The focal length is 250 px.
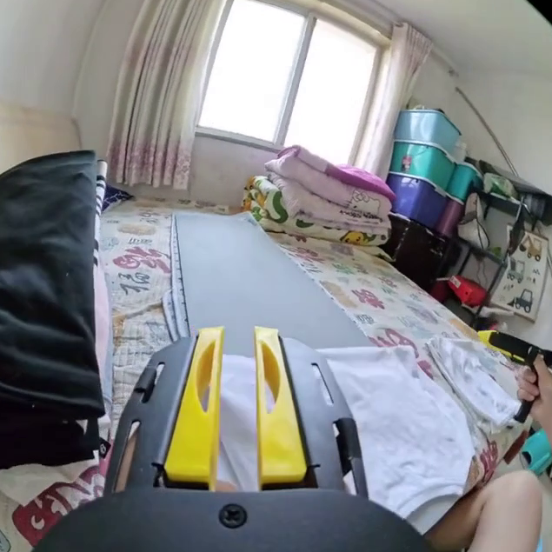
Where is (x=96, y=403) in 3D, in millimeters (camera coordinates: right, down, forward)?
(-101, 69, 100)

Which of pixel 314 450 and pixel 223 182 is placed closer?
pixel 314 450

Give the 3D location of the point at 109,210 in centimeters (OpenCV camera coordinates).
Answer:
(-93.4, -42.2, 119.5)

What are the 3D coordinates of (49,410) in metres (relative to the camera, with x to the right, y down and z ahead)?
(-0.122, 0.068, 0.080)

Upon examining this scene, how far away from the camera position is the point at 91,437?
0.345ft

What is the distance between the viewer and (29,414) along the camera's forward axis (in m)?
0.07

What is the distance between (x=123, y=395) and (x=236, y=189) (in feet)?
6.08

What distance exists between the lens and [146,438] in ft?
0.18

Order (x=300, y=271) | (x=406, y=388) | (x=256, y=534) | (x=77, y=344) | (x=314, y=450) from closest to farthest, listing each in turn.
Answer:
(x=256, y=534) < (x=314, y=450) < (x=77, y=344) < (x=406, y=388) < (x=300, y=271)

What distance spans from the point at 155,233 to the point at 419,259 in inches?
77.37

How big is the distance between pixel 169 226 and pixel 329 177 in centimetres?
93.4

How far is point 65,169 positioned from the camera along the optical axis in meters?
0.22

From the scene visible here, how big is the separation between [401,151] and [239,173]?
1.41 m

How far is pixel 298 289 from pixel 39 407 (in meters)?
0.71

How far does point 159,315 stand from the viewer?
502 millimetres

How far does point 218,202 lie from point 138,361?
1.74 m

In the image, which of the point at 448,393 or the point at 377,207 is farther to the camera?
the point at 377,207

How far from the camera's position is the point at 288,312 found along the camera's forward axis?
61.5 cm

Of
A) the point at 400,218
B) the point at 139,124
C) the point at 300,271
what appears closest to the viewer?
the point at 300,271

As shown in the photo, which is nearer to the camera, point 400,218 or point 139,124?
point 139,124

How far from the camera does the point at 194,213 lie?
1.42 meters

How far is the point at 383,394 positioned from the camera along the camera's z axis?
435 mm

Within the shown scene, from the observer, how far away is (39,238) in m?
0.14
